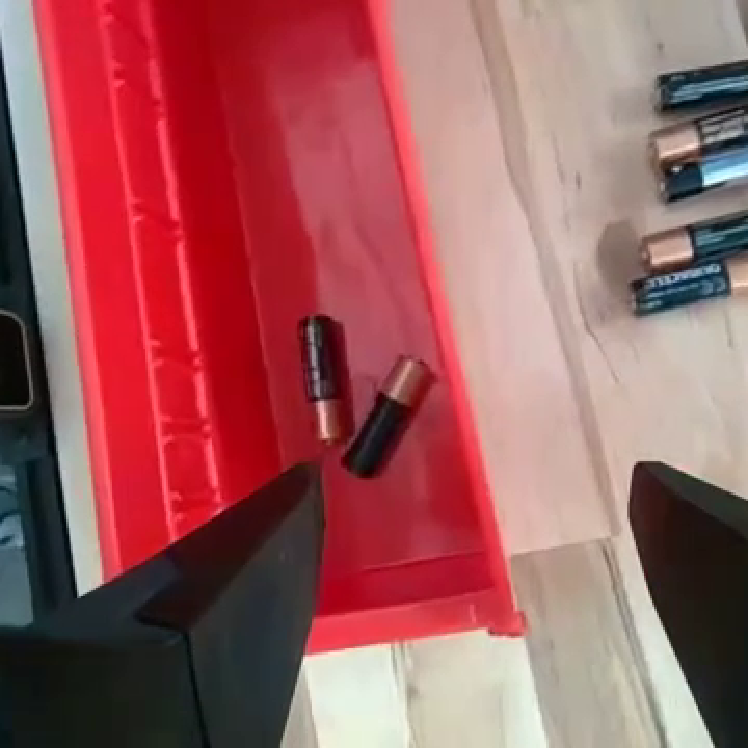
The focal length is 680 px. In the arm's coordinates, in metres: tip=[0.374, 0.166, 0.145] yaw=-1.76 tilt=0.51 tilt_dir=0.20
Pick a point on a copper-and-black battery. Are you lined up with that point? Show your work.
Copper-and-black battery: pixel (724, 237)
Spot straight below the gripper: (538, 465)
Gap right in the picture ≈ 0.068 m
Gap up in the picture ≈ 0.081 m
Picture right, in the arm's axes = (cos(yaw), sin(yaw)) = (cos(-1.76), sin(-1.76)) = (-0.188, -0.982)
Picture up, in the arm's axes = (-sin(yaw), cos(yaw)) = (0.982, -0.188)
Move = gap right × picture right + gap up × picture up = 0.068 × (-0.188, -0.982) + 0.081 × (0.982, -0.188) = (0.067, -0.082) m
New position = tip + move = (0.374, 0.166) + (0.067, -0.082) = (0.441, 0.084) m
Distance to move = √(0.067² + (-0.082)²) = 0.106 m
Lined up (within 0.02 m)? 0.106 ≥ 0.02, so no
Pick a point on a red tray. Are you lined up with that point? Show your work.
Red tray: pixel (248, 225)
Spot straight below the gripper: (538, 465)
Gap right in the picture ≈ -0.119 m
Gap up in the picture ≈ 0.099 m
Picture right, in the arm's axes = (cos(yaw), sin(yaw)) = (cos(-1.76), sin(-1.76)) = (-0.188, -0.982)
Picture up, in the arm's axes = (-sin(yaw), cos(yaw)) = (0.982, -0.188)
Move = gap right × picture right + gap up × picture up = -0.119 × (-0.188, -0.982) + 0.099 × (0.982, -0.188) = (0.120, 0.098) m
New position = tip + move = (0.374, 0.166) + (0.120, 0.098) = (0.494, 0.264) m
Distance to move = √(0.120² + 0.098²) = 0.155 m
Lined up (within 0.02 m)? 0.155 ≥ 0.02, so no
